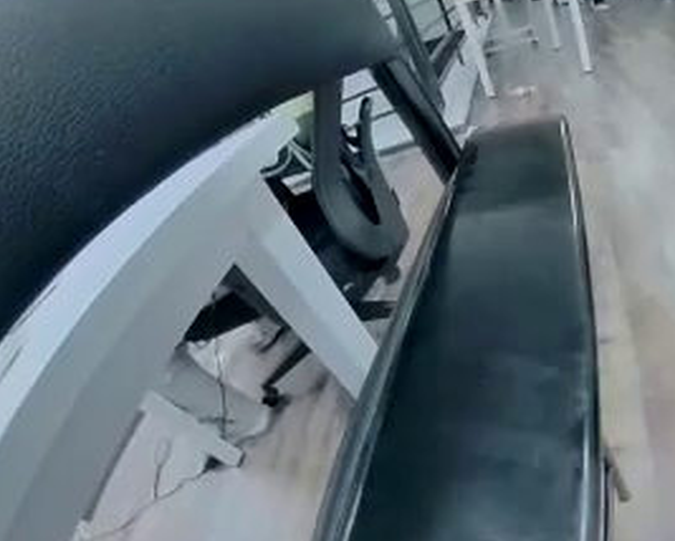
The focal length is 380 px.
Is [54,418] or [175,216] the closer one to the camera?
[54,418]

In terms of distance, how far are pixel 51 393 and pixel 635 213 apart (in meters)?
1.46

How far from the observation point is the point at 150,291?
0.732 ft

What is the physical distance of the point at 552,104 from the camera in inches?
80.87

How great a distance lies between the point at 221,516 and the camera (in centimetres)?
103.8

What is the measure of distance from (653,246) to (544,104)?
5.073ft

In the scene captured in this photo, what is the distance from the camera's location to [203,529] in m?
1.03

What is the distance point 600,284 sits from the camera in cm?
92.1

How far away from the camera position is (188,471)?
50.10 inches

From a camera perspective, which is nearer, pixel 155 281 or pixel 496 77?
pixel 155 281

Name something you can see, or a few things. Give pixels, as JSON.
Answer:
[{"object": "wider matte panel", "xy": [486, 405]}]

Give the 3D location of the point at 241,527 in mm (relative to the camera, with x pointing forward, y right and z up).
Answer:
(973, -317, -742)

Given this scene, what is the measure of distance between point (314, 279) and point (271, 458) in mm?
923

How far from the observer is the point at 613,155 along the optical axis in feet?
4.52

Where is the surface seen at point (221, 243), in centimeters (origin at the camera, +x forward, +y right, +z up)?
(31.0, -9.2, 2.3)

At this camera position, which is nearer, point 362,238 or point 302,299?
point 302,299

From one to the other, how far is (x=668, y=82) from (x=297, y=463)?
275.7cm

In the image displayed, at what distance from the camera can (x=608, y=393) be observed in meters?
0.68
